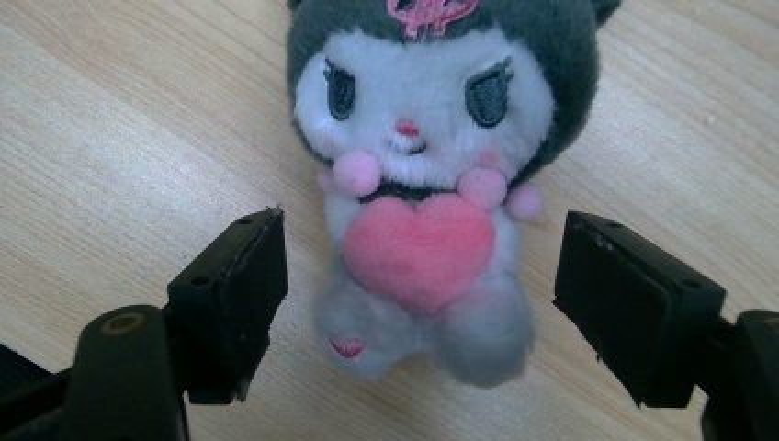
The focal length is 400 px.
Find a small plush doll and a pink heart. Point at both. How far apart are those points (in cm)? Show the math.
Small plush doll: at (441, 87), depth ≈ 7.8 cm
Pink heart: at (417, 248), depth ≈ 7.9 cm
Gap across the image ≈ 3.2 cm
Depth gap = 7.9 - 7.8 = 0.1 cm
Distance = √(gap across the image² + depth gap²) = √(3.2² + 0.1²) = 3.2 cm
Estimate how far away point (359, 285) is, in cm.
8.5
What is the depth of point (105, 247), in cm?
13.0
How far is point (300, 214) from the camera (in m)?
0.130
